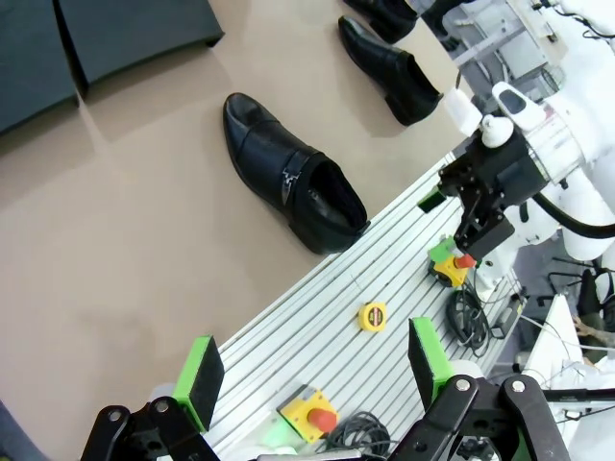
Q1. how far is point <415, 192> from point <253, 399> in real life
In meters, please.
A1. 0.606 meters

Q2. how far is point <369, 284> from point <442, 444> in real life
In meters, please.
A2. 0.660 meters

Q3. how far is point <158, 74> from point <465, 57> in real life
In meters, please.
A3. 2.223 meters

Q4. Camera-wise, point <465, 57> or point <415, 192>, which is closer?
A4. Point <415, 192>

Q5. From the camera's viewpoint, is point <442, 444> closer in than point <486, 31>?
A5. Yep

